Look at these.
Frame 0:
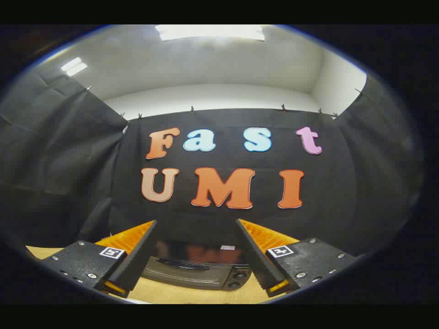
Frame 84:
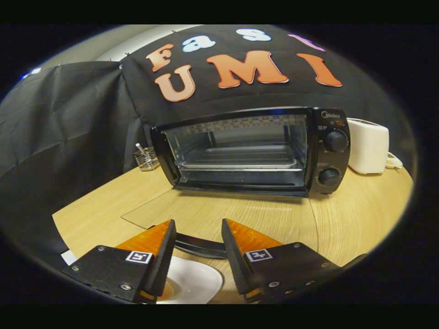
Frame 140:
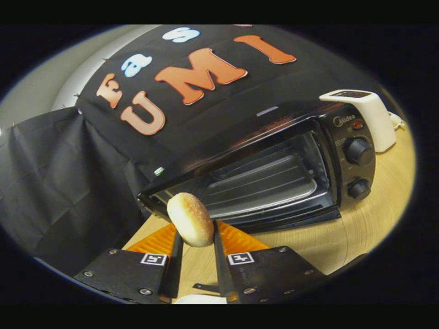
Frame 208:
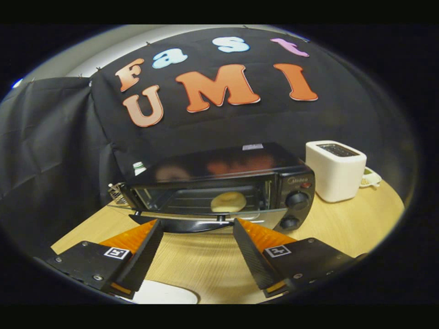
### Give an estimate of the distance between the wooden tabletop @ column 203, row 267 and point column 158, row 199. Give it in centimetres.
24.5 centimetres

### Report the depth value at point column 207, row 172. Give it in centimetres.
26.3 centimetres

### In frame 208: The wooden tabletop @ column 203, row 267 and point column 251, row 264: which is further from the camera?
the wooden tabletop @ column 203, row 267

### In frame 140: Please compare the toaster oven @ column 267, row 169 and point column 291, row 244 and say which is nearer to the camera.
point column 291, row 244

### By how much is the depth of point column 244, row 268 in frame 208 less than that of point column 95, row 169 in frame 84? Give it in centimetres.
57.8 centimetres

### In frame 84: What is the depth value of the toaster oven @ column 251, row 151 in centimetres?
36.7 centimetres

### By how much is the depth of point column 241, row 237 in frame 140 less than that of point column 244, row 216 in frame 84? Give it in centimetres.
14.2 centimetres

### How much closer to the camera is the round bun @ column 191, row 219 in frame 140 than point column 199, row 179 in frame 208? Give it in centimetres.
12.9 centimetres

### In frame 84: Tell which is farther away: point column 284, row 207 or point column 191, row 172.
point column 191, row 172

